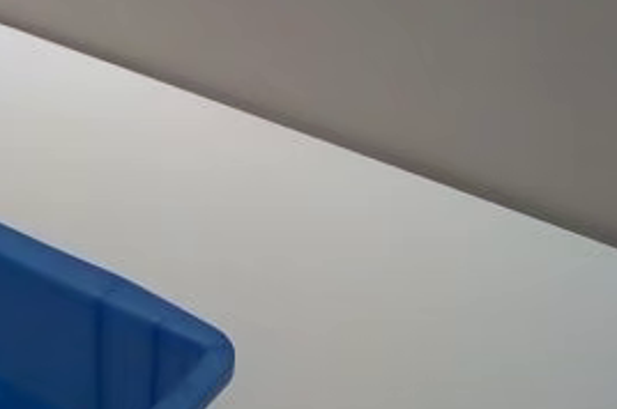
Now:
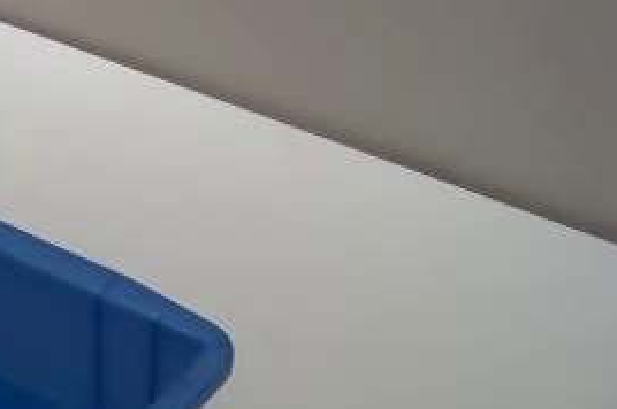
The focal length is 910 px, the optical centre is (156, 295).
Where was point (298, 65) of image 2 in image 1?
[298, 68]
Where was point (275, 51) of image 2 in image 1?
[275, 54]
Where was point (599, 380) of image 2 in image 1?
[599, 383]
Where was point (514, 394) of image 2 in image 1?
[514, 397]
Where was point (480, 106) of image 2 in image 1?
[480, 110]
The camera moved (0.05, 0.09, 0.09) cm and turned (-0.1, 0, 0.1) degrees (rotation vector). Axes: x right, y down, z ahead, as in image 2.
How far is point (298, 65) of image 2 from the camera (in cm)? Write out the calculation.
Match in image 1: (298, 68)
Lens distortion: small
Corrected for the turn = (298, 68) rotated by (0.1, 0, -0.1) degrees = (298, 66)
Parallax in y = 66 − 65 = 1 px, too small to triangulate
Estimated depth ≈ 53.3 cm
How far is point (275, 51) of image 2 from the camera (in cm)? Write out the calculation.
Match in image 1: (275, 54)
Lens distortion: small
Corrected for the turn = (275, 54) rotated by (0.1, 0, -0.1) degrees = (275, 52)
Parallax in y = 52 − 51 = 1 px, too small to triangulate
Estimated depth ≈ 53.7 cm
